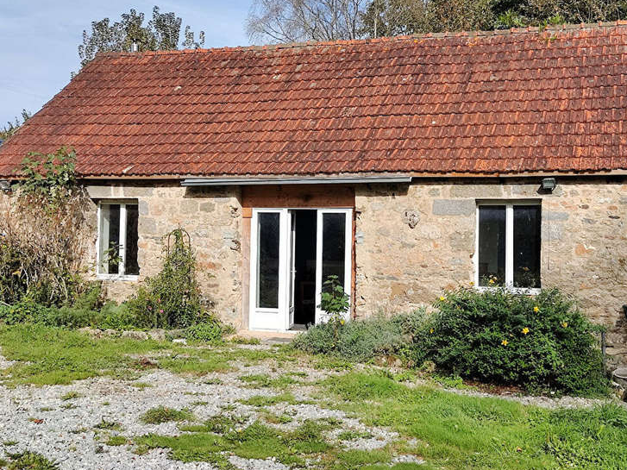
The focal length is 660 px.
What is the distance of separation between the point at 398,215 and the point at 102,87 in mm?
7965

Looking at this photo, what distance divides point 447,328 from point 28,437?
521 cm

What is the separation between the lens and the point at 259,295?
11985 millimetres

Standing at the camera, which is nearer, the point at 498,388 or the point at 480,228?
the point at 498,388

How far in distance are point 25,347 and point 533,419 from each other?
744 cm

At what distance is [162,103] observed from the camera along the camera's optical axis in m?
13.7

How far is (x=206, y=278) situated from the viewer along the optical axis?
1167cm

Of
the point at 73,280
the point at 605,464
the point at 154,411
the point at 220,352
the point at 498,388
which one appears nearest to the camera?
the point at 605,464

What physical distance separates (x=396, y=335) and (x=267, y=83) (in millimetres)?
6317

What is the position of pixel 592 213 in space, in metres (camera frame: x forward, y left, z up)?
(9.44, -4.11, 0.32)

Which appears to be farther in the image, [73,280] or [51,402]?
[73,280]

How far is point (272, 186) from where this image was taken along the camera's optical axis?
11629mm

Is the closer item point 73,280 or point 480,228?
point 480,228

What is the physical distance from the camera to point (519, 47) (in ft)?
40.5

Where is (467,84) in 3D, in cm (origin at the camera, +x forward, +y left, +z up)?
(1188, -281, 276)

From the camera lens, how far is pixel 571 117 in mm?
10398

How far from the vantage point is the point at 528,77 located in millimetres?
11542

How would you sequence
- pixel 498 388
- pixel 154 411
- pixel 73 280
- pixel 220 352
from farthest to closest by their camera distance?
pixel 73 280 → pixel 220 352 → pixel 498 388 → pixel 154 411

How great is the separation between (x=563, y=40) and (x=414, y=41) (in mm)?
2956

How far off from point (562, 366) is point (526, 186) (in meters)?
3.02

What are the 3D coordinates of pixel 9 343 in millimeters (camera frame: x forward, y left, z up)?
(10451, 4648, -1668)

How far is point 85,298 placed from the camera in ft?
39.9

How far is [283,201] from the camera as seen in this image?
1167 cm
